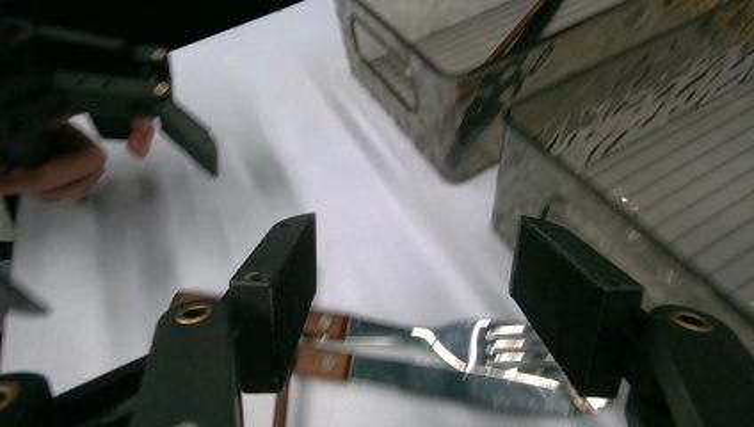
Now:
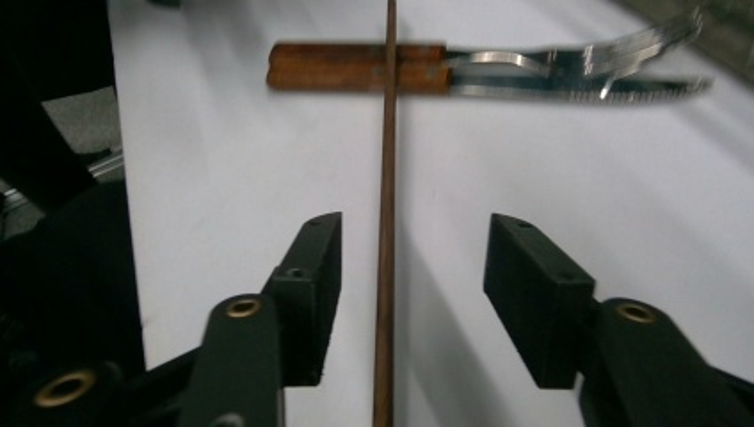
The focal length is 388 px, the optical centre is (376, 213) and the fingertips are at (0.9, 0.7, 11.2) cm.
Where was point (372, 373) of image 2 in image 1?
out of view
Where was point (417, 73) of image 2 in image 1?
[315, 357]
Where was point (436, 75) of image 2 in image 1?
[335, 361]
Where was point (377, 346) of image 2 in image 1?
out of view
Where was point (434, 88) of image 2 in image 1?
[333, 376]
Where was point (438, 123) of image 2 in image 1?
[337, 419]
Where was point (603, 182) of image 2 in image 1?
out of view
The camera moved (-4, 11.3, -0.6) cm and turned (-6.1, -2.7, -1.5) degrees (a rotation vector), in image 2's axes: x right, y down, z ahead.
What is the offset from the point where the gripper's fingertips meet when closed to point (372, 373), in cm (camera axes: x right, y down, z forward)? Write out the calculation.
Same point in image 1: out of view, so can't triangulate
Depth by eye ≈ 13.0 cm
Right of the camera = (x - centre x) * depth / focal length = (372 - 376) * 13.0 / 388 = -0.1 cm
Down from the camera = (y - centre y) * depth / focal length = (373 - 213) * 13.0 / 388 = 5.4 cm
Offset = (right, down, depth) - fingertips = (-0.1, 5.4, 13.0) - (0.9, 0.7, 11.2) = (-1.0, 4.7, 1.8) cm
Would the fingertips close on that exact spot? no
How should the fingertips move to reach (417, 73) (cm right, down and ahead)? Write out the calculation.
Same point in image 1: (315, 357)
Lens distortion: small
With the camera's turn undone = (315, 357) rotated by (6.1, 2.7, 1.5) degrees = (332, 310)
Shift in y = 310 - 73 = 237 px
Pixels from centre = 310 - 213 = 97 px
Depth = (focal length * move down - pixels from centre * move ahead) / shift = (388 * 11.3 - 97 * (-0.6)) / 237 = (4384.4 - (-58.2)) / 237 = 4442.6 / 237 = 18.7 cm
Right of the camera = (x - centre x) * depth / focal length = (417 - 376) * 18.7 / 388 = 2.0 cm
Down from the camera = (y - centre y) * depth / focal length = (73 - 213) * 18.7 / 388 = -6.7 cm
Offset = (right, down, depth) - fingertips = (2.0, -6.7, 18.7) - (0.9, 0.7, 11.2) = (1.1, -7.4, 7.5) cm
Would the fingertips close on that exact spot? no
